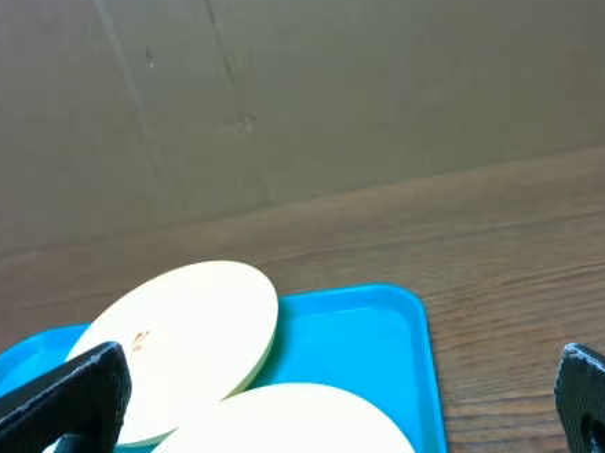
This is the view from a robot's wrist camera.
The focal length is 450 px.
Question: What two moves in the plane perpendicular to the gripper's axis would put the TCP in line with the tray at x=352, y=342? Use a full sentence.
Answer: The in-plane displacement from the gripper axis to the tray at x=352, y=342 amounts to 0.8 centimetres right and 18.0 centimetres down.

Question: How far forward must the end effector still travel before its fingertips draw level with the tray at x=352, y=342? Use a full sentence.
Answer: In the gripper's forward direction, the gap from the tips to the tray at x=352, y=342 measures 20.9 centimetres.

